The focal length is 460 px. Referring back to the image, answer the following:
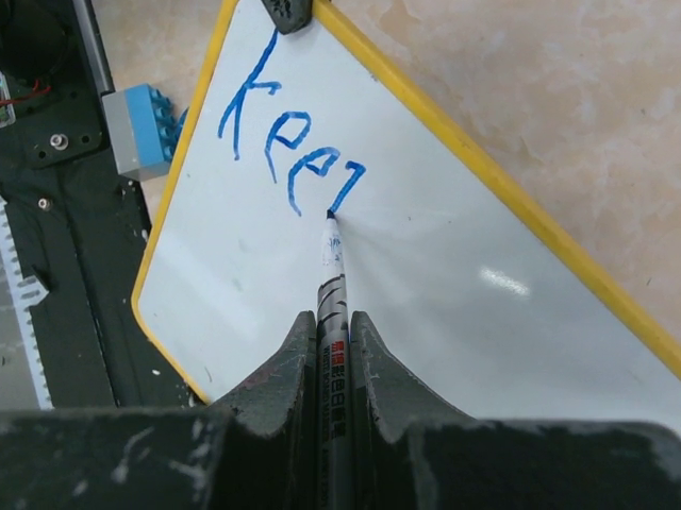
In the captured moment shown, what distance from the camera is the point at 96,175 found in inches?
15.29

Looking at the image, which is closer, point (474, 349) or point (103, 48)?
point (474, 349)

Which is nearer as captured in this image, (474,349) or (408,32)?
(474,349)

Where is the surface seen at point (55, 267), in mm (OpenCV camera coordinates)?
(-237, 10, 386)

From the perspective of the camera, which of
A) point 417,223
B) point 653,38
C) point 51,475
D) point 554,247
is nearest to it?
point 51,475

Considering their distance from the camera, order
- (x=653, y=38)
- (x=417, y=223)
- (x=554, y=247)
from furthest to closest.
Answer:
1. (x=653, y=38)
2. (x=417, y=223)
3. (x=554, y=247)

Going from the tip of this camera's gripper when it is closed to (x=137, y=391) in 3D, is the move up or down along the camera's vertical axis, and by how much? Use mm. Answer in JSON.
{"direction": "down", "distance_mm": 90}

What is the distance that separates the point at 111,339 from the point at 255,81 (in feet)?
0.942

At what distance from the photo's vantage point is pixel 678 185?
33.7 cm

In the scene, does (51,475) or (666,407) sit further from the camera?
(666,407)

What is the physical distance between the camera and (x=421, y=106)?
145 mm

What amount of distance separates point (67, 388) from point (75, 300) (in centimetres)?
7.3

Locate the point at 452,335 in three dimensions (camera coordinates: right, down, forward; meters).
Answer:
(0.044, 0.031, 0.179)

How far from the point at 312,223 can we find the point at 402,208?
4.7 cm

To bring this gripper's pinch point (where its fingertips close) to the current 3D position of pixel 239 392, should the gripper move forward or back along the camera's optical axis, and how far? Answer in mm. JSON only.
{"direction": "back", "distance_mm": 66}

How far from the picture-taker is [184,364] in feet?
1.091

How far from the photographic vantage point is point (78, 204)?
0.388m

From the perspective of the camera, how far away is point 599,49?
0.348 metres

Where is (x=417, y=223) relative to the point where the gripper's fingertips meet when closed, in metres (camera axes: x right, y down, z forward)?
(0.028, -0.033, 0.016)

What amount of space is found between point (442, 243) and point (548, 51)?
276 millimetres

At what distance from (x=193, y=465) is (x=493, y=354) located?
15.6 centimetres

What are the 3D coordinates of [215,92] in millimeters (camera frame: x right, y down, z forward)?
(-53, -69, 197)

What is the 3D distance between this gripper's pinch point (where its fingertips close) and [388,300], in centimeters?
4.6

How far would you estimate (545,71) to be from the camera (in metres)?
0.352

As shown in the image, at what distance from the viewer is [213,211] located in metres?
0.234

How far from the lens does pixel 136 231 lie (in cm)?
38.4

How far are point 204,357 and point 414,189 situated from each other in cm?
21.2
